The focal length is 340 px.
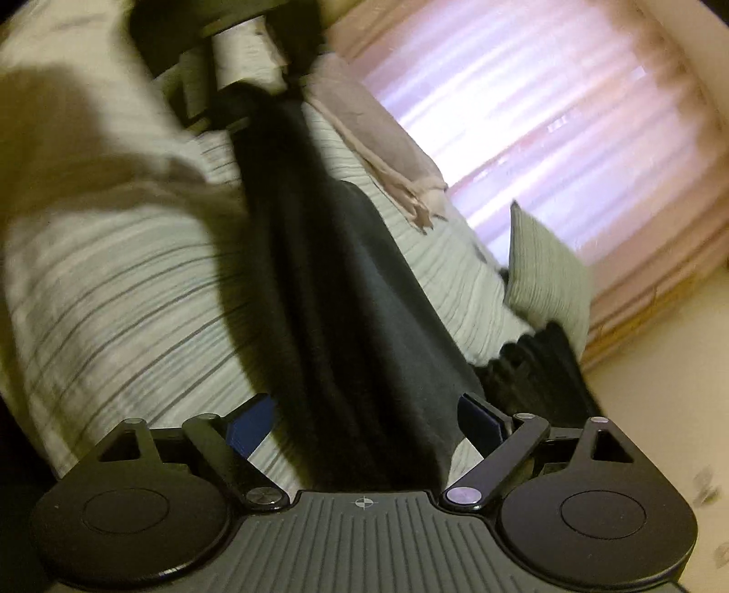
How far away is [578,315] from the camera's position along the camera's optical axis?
34.40 inches

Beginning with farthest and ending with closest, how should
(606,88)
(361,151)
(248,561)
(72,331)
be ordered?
(606,88)
(361,151)
(72,331)
(248,561)

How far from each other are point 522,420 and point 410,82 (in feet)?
6.858

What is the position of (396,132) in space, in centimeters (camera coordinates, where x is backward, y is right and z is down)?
(-71.4, 7.9, -43.4)

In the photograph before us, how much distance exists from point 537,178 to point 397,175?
1.454m

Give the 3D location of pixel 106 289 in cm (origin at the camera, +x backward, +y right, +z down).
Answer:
(-12.0, -11.4, -1.2)

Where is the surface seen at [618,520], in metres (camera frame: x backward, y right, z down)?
(-0.041, 0.047, 0.038)

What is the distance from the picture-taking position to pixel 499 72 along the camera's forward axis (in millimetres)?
1458

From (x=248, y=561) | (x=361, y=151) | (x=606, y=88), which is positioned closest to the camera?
(x=248, y=561)

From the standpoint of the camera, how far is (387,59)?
1591 mm

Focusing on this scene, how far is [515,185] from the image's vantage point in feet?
5.619

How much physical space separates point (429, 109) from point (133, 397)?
6.699 ft

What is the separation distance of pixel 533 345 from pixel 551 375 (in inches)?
2.32

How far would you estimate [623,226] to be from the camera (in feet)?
5.150

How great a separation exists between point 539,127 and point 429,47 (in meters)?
0.787

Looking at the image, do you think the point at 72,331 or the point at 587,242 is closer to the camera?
the point at 72,331

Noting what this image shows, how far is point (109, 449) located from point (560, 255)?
1.110 meters

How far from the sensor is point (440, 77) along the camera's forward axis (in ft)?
5.141

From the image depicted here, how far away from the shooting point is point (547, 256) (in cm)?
89.3

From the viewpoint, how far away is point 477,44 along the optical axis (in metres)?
1.411

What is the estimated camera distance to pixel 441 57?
59.30 inches

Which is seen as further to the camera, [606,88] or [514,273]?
[606,88]

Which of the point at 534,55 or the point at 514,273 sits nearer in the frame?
the point at 514,273
